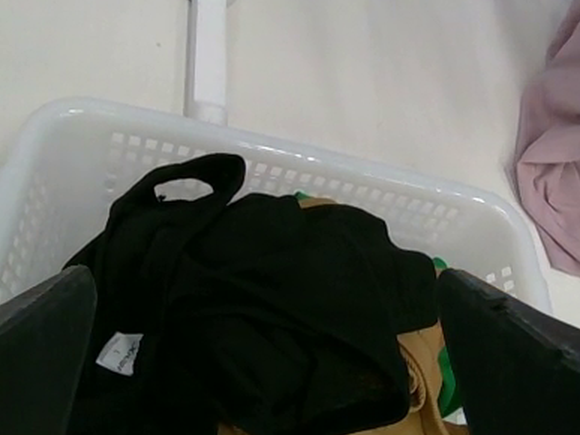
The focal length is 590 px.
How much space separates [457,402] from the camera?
1.268ft

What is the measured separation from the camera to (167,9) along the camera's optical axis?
55.3 cm

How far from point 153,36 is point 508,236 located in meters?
0.352

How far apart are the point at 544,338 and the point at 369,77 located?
53.1 centimetres

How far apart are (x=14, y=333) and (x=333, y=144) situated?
457 millimetres

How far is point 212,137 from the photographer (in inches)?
14.55

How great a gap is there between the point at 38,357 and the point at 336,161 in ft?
0.982

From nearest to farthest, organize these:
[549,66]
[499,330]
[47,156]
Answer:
1. [499,330]
2. [47,156]
3. [549,66]

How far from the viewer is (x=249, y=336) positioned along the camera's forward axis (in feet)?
0.900

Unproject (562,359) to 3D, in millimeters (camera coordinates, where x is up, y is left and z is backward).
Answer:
(-21, -41, -89)

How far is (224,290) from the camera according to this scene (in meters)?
0.272

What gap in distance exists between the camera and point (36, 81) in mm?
469

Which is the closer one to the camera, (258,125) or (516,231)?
(516,231)

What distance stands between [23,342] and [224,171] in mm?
240

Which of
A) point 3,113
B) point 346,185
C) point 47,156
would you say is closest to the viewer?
point 47,156

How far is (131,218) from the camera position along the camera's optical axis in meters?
0.310

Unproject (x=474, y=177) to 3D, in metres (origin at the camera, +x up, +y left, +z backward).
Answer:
(0.040, -0.182, -0.582)

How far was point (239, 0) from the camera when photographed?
0.591m

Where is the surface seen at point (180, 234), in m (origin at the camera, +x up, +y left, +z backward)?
(-0.008, 0.055, -0.293)

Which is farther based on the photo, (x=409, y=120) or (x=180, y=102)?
(x=409, y=120)

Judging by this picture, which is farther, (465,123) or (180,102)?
(465,123)

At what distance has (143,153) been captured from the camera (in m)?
0.367

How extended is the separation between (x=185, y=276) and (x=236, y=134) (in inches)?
5.05
